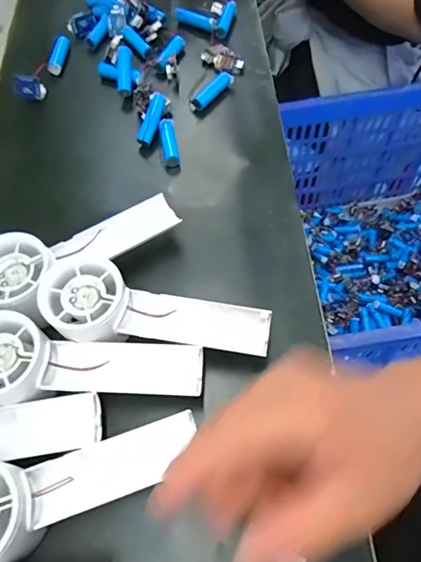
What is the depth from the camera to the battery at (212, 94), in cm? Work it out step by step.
Opposite edges: (192, 108), (230, 74)
Actual size across the view ≈ 5.3 cm
Size in pixels = √((230 − 192)² + (108 − 74)²) = 51 px
Focal length ≈ 420 px
Distance from the camera = focal length × actual size / size in pixels = 420 × 5.3 / 51 = 43.6 cm
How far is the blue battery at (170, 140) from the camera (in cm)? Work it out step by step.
Opposite edges: (164, 118), (173, 168)
Actual size across the view ≈ 5.0 cm
Size in pixels = √((173 − 164)² + (168 − 118)²) = 51 px
Distance from the camera = focal length × actual size / size in pixels = 420 × 5.0 / 51 = 41.2 cm
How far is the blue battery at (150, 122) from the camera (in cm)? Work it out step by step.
Opposite edges: (160, 93), (143, 146)
Actual size across the view ≈ 5.4 cm
Size in pixels = √((160 − 143)² + (146 − 93)²) = 56 px
Distance from the camera = focal length × actual size / size in pixels = 420 × 5.4 / 56 = 40.5 cm
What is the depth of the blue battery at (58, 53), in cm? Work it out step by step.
Opposite edges: (65, 36), (51, 74)
Actual size across the view ≈ 4.7 cm
Size in pixels = √((65 − 51)² + (74 − 36)²) = 40 px
Distance from the camera = focal length × actual size / size in pixels = 420 × 4.7 / 40 = 49.4 cm
